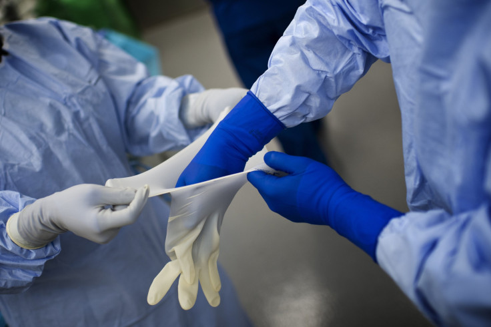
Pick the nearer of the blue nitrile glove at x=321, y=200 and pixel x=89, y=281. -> It looks like the blue nitrile glove at x=321, y=200 is nearer.
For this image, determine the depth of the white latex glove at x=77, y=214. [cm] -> I'd say 80.7 centimetres.
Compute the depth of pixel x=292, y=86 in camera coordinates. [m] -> Around 0.891 metres.
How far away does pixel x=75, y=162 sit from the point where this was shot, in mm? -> I'd estimate 947 millimetres.
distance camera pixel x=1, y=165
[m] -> Roughly 0.874 metres from the viewpoint.
